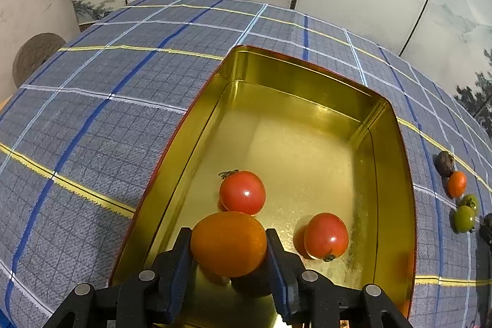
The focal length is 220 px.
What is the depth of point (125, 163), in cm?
17.2
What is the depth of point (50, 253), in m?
0.126
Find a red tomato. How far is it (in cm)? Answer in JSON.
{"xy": [325, 238], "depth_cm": 12.4}
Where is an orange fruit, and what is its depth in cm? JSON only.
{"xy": [228, 243], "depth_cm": 9.6}
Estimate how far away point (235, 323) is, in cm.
11.9
